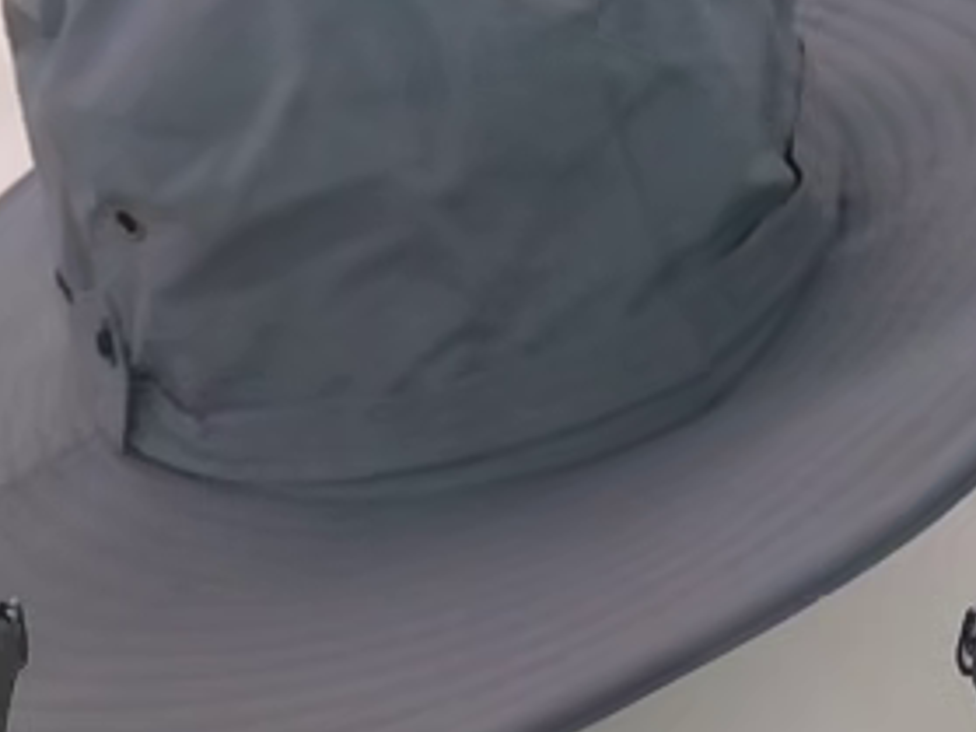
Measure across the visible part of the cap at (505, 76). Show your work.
True size ≈ 13.5 cm
Edge pixels: (35, 162), (792, 24)
Apparent size = √((792 - 35)² + (162 - 24)²) = 769 px
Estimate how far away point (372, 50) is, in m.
0.218
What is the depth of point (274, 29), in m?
0.223
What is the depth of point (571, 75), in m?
0.214
